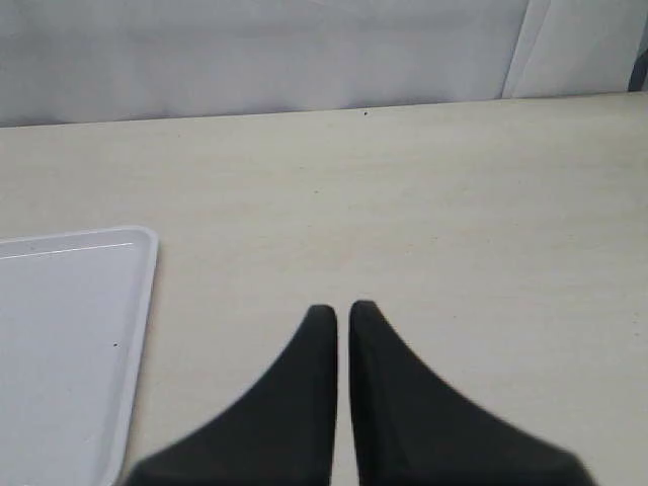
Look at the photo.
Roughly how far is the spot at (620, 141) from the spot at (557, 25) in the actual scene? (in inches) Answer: 6.9 inches or so.
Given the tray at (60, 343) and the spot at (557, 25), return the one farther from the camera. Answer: The spot at (557, 25), it's more distant.
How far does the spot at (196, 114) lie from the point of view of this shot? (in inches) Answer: Somewhere near 28.3 inches.
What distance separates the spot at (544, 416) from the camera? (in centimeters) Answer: 31.4 centimeters or so.
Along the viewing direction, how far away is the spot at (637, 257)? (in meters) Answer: About 0.440 meters from the camera.
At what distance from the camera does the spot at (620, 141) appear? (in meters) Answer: Roughly 0.625 meters from the viewpoint.
